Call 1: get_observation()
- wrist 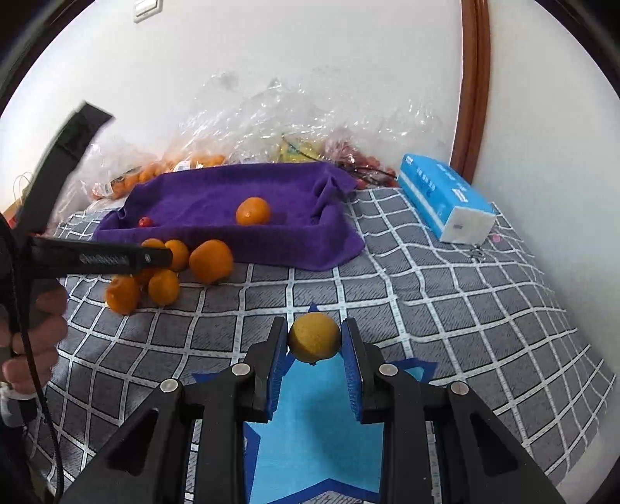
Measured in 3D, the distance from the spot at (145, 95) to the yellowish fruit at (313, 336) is 674 millimeters.
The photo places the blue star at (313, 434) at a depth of 119 millimeters.
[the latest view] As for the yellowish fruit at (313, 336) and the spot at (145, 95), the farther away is the spot at (145, 95).
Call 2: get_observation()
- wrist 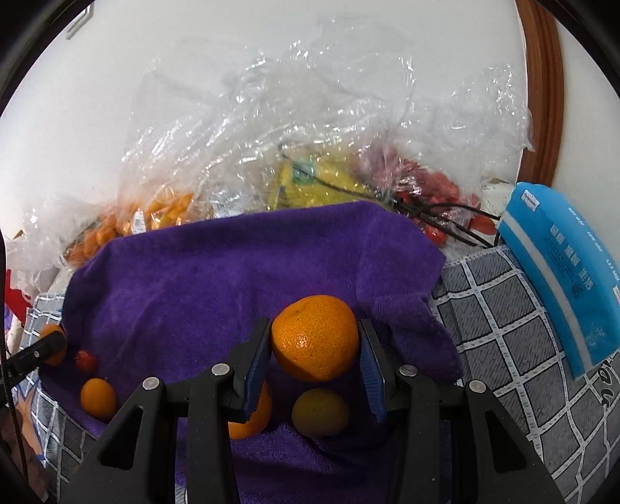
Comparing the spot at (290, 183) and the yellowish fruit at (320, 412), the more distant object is the spot at (290, 183).
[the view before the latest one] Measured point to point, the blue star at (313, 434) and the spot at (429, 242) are 237 millimeters apart.
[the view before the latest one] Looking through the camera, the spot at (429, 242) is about 262 millimeters away.
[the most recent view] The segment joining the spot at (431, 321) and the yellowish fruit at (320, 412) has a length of 63 millimeters.
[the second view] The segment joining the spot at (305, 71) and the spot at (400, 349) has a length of 301 millimeters.
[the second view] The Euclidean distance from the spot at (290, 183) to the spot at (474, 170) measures 227 millimeters.
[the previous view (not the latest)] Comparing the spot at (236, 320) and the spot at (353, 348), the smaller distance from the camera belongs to the spot at (353, 348).
